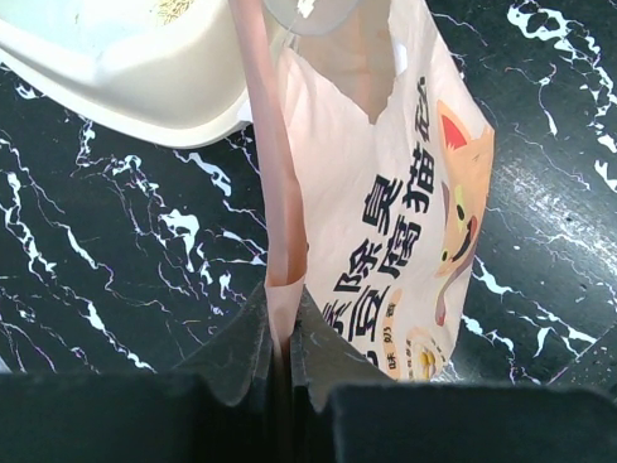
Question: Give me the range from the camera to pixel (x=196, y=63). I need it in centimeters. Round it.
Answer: 28

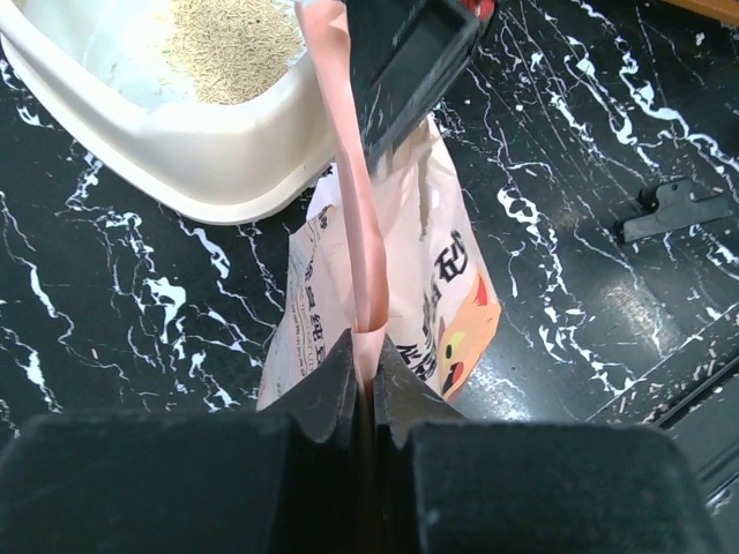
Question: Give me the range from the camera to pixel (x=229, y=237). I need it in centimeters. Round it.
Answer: 40

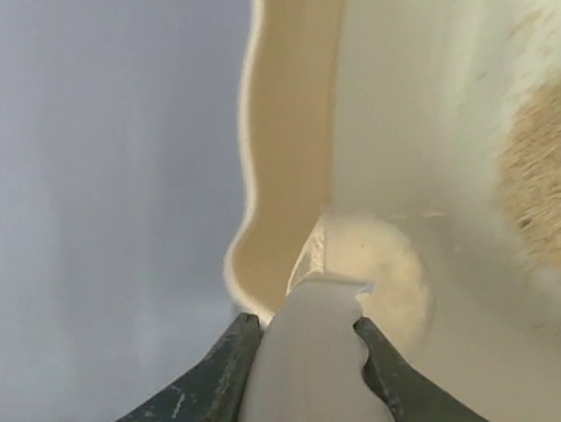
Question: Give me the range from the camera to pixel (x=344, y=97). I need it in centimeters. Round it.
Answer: 38

